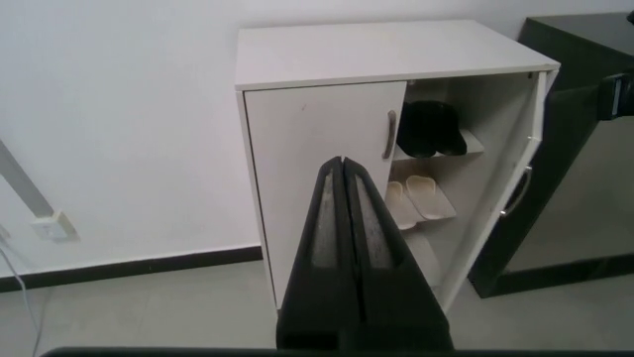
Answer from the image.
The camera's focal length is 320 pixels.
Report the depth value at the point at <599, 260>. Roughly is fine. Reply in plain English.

The point at <599, 260> sits about 95 centimeters away.

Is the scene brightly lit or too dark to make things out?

Brightly lit

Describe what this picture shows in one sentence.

A black gripper points toward a white cabinet against a white wall, with its right door open and footwear on the shelves inside.

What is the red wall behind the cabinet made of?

The wall is white, not red.

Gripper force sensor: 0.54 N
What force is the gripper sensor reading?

0.54 N

